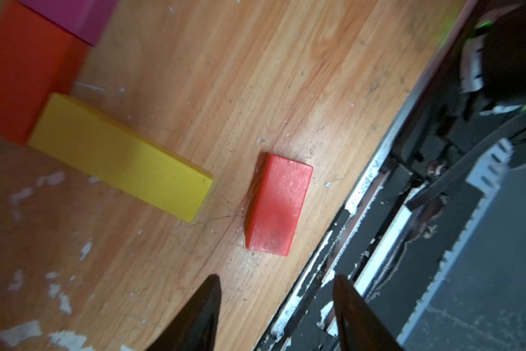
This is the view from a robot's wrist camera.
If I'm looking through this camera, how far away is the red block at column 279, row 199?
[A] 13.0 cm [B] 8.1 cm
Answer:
[A]
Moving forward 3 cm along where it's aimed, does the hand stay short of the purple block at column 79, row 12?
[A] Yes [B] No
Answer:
[A]
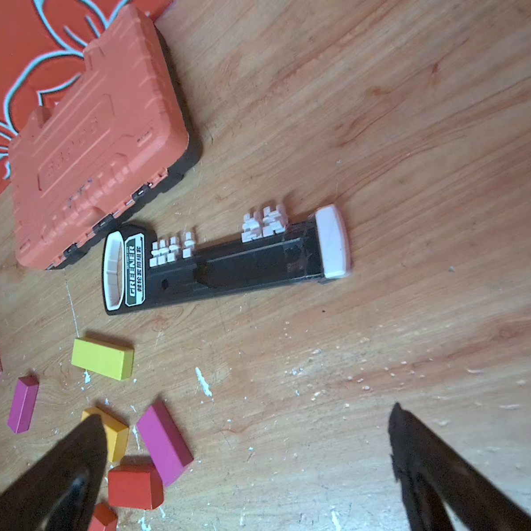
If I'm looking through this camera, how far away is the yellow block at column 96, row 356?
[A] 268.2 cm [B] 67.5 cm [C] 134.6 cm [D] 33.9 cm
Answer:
[D]
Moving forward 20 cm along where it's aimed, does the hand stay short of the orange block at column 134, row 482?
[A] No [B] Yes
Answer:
[A]
